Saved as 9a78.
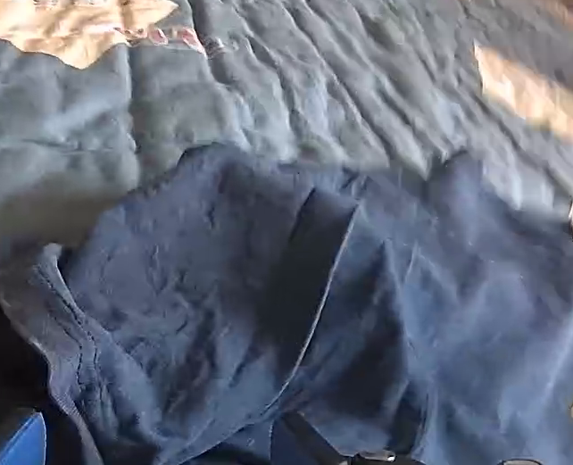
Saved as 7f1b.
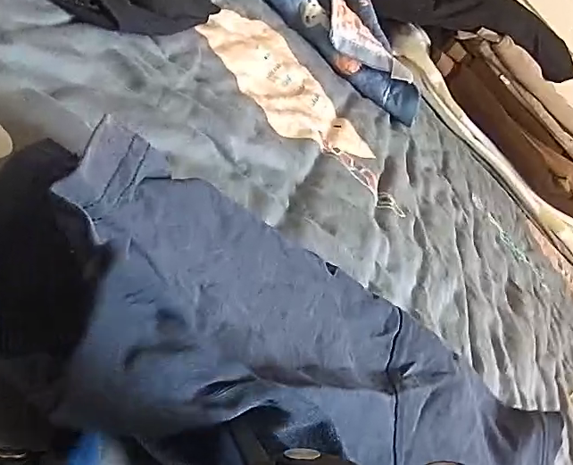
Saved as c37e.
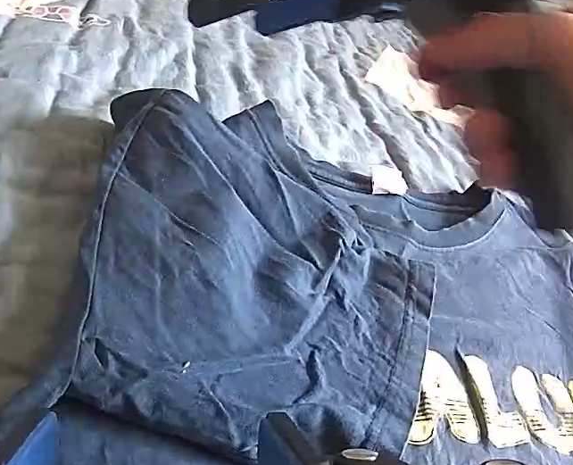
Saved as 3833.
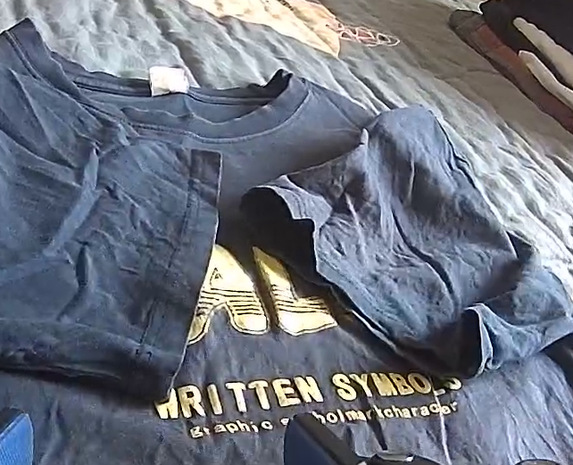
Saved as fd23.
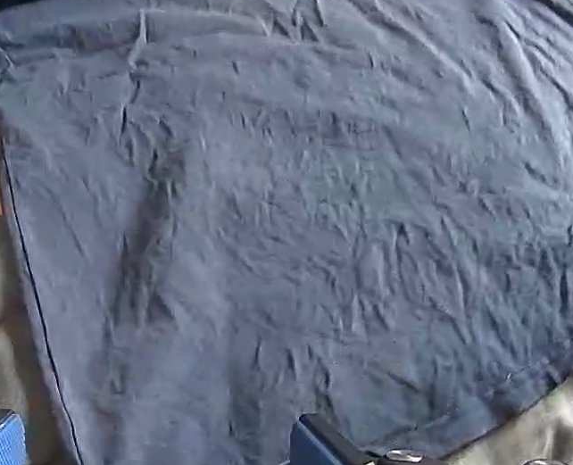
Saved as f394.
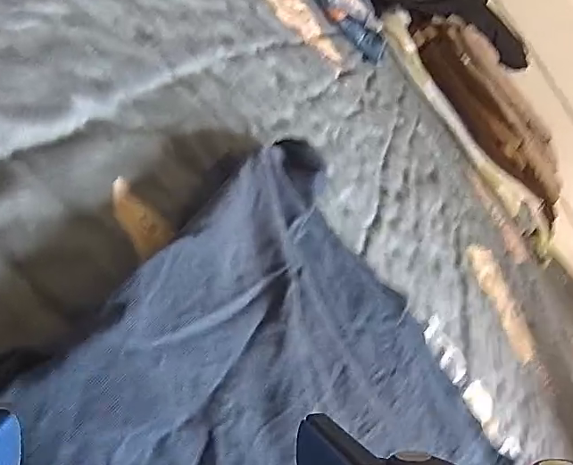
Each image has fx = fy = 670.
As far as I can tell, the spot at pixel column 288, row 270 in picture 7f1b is 25.4cm from the camera.
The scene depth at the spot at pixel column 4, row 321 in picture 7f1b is 14.2cm.
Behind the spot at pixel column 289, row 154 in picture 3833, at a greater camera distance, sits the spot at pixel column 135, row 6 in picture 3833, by 15.1cm.
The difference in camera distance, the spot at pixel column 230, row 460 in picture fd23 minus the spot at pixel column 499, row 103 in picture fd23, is -16.0cm.
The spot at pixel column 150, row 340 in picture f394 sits 22.5cm from the camera.
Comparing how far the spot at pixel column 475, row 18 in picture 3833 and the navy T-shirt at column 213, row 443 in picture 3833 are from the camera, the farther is the spot at pixel column 475, row 18 in picture 3833.
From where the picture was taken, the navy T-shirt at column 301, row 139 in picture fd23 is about 35.7cm away.
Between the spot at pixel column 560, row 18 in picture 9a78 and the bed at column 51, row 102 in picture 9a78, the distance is 118.8cm.
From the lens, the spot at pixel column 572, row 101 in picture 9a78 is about 75.9cm away.
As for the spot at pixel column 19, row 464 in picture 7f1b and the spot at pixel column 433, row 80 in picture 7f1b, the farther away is the spot at pixel column 433, row 80 in picture 7f1b.
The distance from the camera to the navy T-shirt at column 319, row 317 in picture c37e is 33.7cm.
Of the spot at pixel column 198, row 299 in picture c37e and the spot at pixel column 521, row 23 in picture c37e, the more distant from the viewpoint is the spot at pixel column 198, row 299 in picture c37e.
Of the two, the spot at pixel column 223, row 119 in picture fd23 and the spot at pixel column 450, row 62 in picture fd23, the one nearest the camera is the spot at pixel column 223, row 119 in picture fd23.
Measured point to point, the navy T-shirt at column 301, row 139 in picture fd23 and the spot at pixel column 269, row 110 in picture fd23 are 2.8cm apart.
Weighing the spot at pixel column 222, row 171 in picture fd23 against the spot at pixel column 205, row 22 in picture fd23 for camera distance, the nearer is the spot at pixel column 222, row 171 in picture fd23.
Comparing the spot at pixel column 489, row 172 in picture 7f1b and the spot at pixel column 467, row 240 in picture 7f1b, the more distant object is the spot at pixel column 489, row 172 in picture 7f1b.
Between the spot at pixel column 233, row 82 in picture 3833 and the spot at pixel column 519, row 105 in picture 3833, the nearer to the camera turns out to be the spot at pixel column 233, row 82 in picture 3833.
